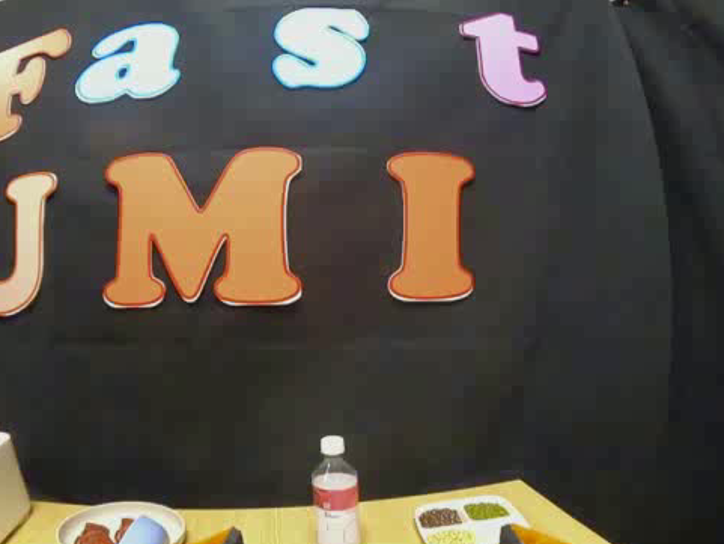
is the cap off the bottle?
No, it's on.
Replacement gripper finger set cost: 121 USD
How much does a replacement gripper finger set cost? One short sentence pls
A replacement gripper finger set costs 121 USD.
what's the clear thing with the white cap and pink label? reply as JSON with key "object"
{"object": "bottle"}
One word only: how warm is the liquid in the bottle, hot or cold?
Unknown
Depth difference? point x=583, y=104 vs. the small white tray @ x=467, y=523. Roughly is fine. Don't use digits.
thirty-four centimetres
